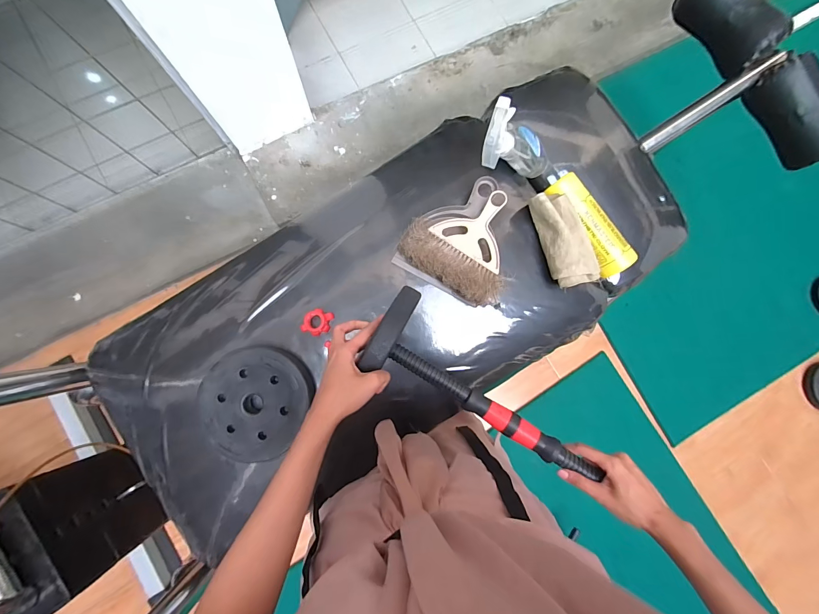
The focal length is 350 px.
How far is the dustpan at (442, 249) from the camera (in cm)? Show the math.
Edges: (484, 176), (484, 306)
Actual size across the view ≈ 21.4 cm
Size in the image = 306 − 176 = 130 px
Depth = focal length × actual size ÷ size in the image = 350 × 21.4 ÷ 130 = 57.6 cm
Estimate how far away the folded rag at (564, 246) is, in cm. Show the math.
Edges: (543, 192), (574, 286)
Actual size across the view ≈ 15.9 cm
Size in the image = √((574 − 543)² + (286 − 192)²) = 99 px
Depth = focal length × actual size ÷ size in the image = 350 × 15.9 ÷ 99 = 56.2 cm
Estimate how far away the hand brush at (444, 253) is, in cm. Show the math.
Edges: (494, 190), (494, 305)
Actual size across the view ≈ 18.5 cm
Size in the image = 305 − 190 = 115 px
Depth = focal length × actual size ÷ size in the image = 350 × 18.5 ÷ 115 = 56.3 cm
